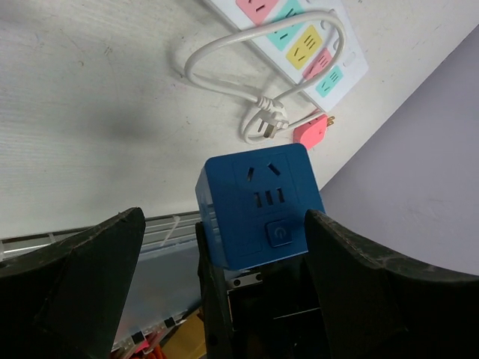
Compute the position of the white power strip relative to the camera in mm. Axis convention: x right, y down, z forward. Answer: (61, -122, 270)
